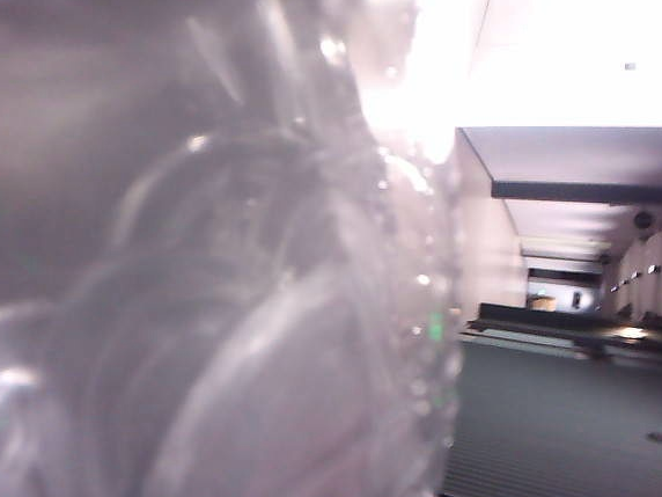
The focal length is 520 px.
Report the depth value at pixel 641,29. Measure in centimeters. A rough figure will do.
468
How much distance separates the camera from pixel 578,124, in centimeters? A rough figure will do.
480
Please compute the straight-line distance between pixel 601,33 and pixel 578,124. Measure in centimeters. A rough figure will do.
87
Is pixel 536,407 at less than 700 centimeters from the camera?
yes
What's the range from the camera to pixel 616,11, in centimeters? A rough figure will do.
480
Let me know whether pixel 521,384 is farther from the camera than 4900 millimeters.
no
